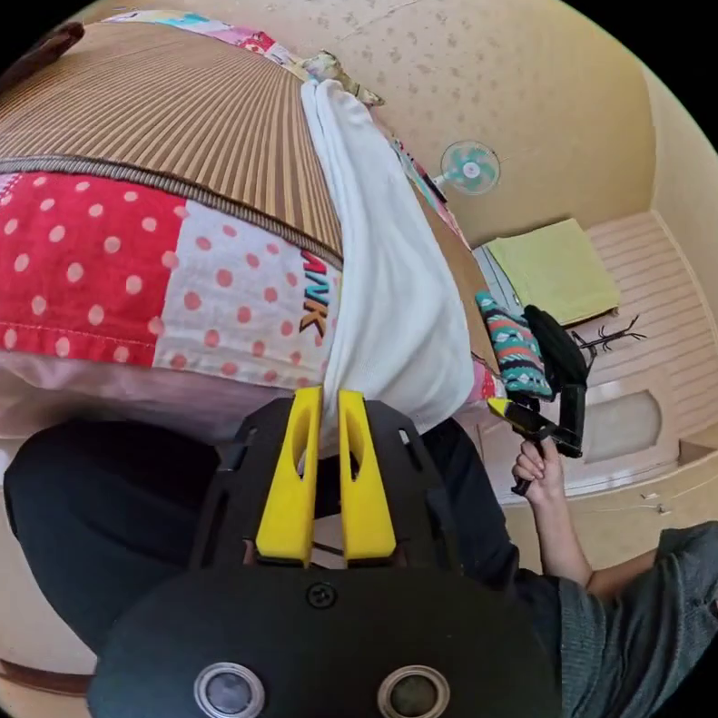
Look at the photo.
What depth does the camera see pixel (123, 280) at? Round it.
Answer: Roughly 11 centimeters
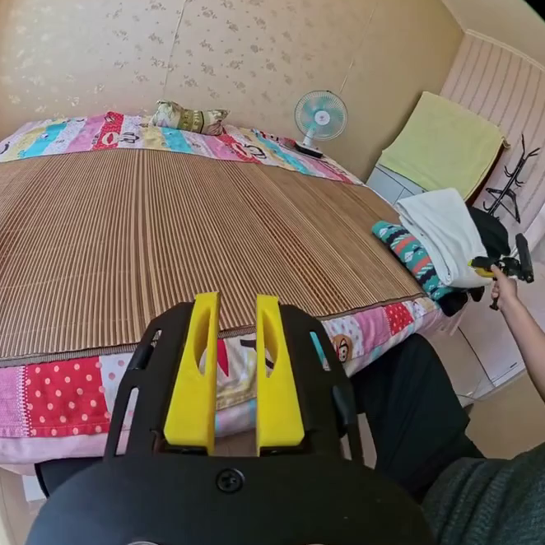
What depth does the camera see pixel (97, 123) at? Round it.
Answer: Roughly 114 centimeters
